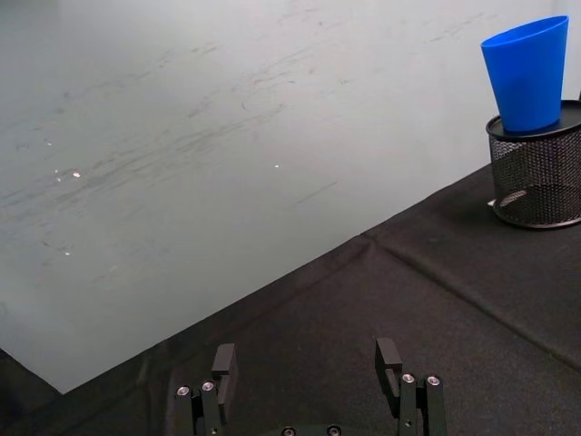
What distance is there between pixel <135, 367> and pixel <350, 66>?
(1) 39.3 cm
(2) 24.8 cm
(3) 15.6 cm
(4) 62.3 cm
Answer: 4
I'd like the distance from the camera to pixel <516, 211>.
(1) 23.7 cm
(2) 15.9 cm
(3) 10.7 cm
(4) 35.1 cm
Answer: 4
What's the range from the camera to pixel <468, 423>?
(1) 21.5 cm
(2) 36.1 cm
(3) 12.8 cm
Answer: 1
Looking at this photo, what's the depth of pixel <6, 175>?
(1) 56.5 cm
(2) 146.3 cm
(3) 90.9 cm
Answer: 1
